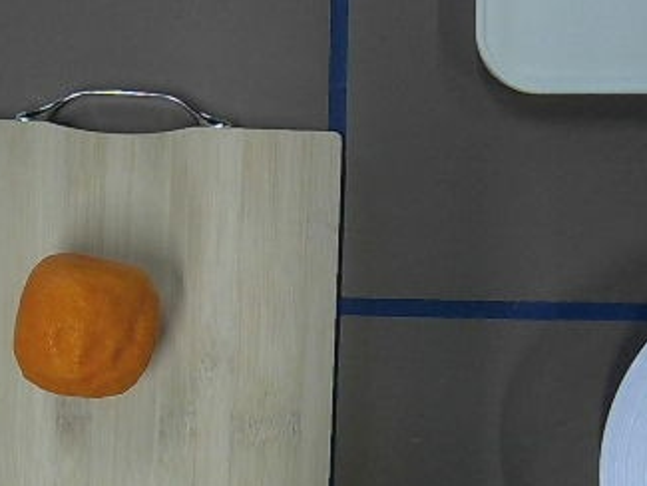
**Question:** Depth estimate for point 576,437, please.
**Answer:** approx. 53 cm

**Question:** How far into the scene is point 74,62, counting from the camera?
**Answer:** approx. 51 cm

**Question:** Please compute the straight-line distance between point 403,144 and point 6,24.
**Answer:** approx. 23 cm

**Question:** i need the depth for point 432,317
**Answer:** approx. 52 cm

